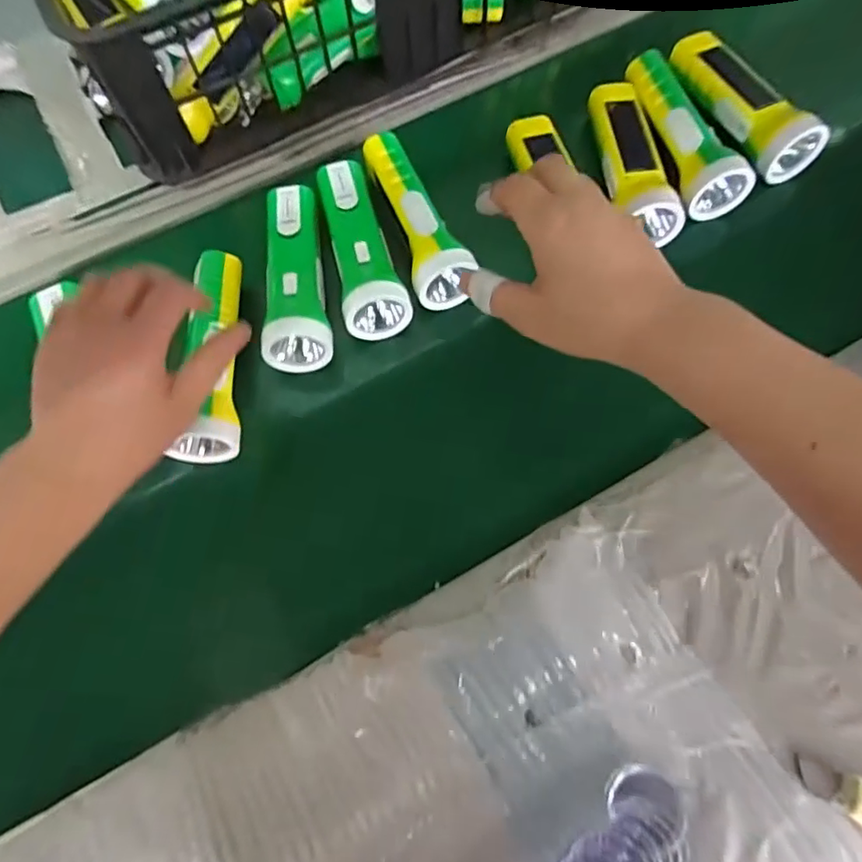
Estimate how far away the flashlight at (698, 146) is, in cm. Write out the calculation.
Endpoints: (654, 49), (729, 213)
Physical size ≈ 15.8 cm
Apparent size = √((729 − 654)² + (213 − 49)²) = 180 px
Focal length ≈ 560 px
Distance = focal length × physical size ÷ apparent size = 560 × 15.8 ÷ 180 = 49.2 cm
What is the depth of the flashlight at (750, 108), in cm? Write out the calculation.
Endpoints: (695, 32), (807, 168)
Physical size ≈ 15.7 cm
Apparent size = √((807 − 695)² + (168 − 32)²) = 176 px
Distance = focal length × physical size ÷ apparent size = 560 × 15.7 ÷ 176 = 50.0 cm
